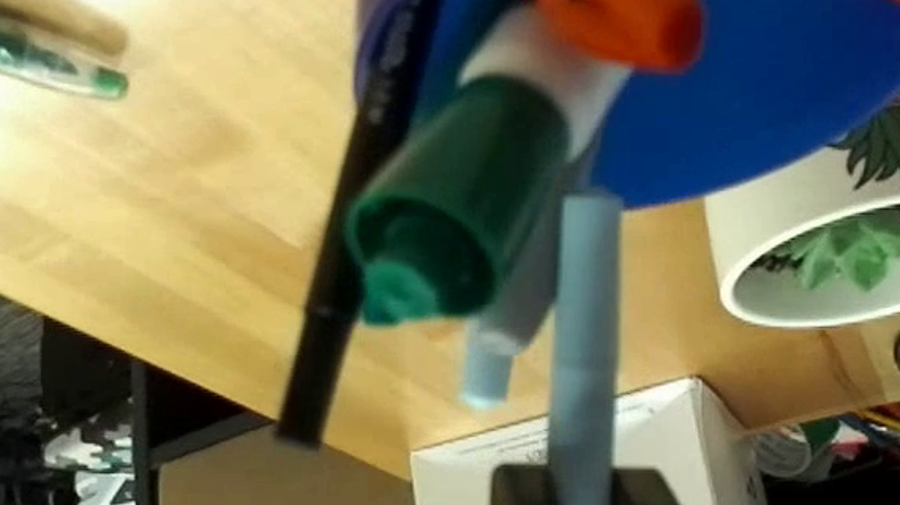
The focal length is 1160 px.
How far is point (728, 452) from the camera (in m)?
0.579
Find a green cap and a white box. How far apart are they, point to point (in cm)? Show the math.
Green cap: pixel (444, 215), depth ~ 11.5 cm
White box: pixel (682, 439), depth ~ 55.1 cm
Offset across the image ~ 14.1 cm
Depth offset = 55.1 - 11.5 = 43.6 cm
Straight-line distance = sqrt(offset across the image**2 + depth offset**2) = sqrt(14.1**2 + 43.6**2) = 45.8 cm
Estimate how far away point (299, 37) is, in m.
0.292
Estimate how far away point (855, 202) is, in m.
0.288
